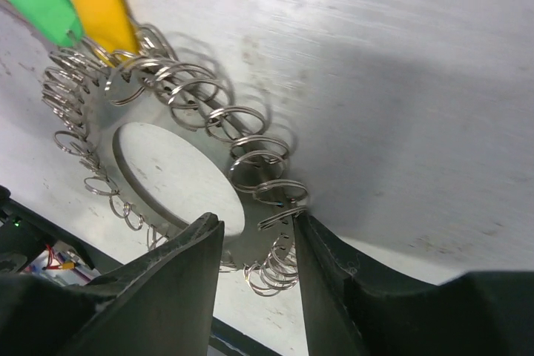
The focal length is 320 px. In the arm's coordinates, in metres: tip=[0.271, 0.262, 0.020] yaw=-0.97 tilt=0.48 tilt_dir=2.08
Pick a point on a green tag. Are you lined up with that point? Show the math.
Green tag: pixel (50, 15)
Where the gripper would land: (261, 210)
Error right in the picture: about -0.091 m
Error up in the picture: about 0.074 m
Picture right, in the arm's axes = (cos(yaw), sin(yaw)) = (cos(-0.97), sin(-0.97)) = (0.565, -0.825)
Picture up, in the arm's axes = (-sin(yaw), cos(yaw)) = (0.825, 0.565)
Move = error right * picture right + error up * picture up = -0.091 * (0.565, -0.825) + 0.074 * (0.825, 0.565) = (0.010, 0.117) m
Target = tip + move = (0.271, 0.262) + (0.010, 0.117) = (0.281, 0.379) m
Distance to move = sqrt(0.010^2 + 0.117^2) = 0.117 m
Lined up (within 0.02 m)? 0.117 >= 0.02, so no
